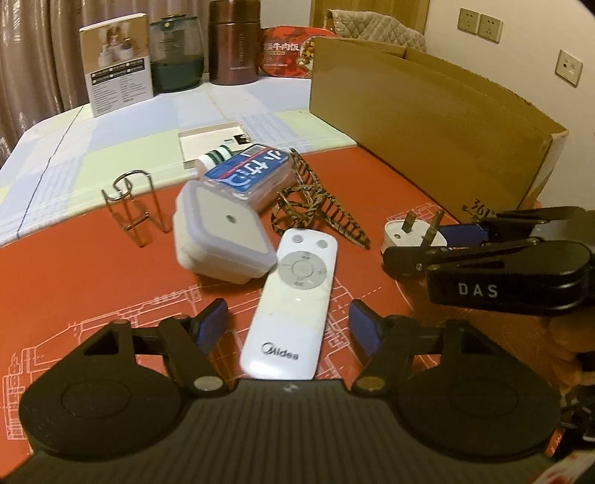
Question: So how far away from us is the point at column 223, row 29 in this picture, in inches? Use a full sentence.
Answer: Relative to the camera, the point at column 223, row 29 sits at a depth of 16.6 in.

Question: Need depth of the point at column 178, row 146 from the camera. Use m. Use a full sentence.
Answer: From where the picture was taken, the point at column 178, row 146 is about 0.314 m away.

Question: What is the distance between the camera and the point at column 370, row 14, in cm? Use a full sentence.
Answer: Looking through the camera, the point at column 370, row 14 is about 58.7 cm away.

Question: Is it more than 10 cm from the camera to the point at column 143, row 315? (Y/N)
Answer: Y

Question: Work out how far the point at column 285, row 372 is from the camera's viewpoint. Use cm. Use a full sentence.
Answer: The point at column 285, row 372 lies at roughly 13.2 cm from the camera.

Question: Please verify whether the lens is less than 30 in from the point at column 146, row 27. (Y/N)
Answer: Y

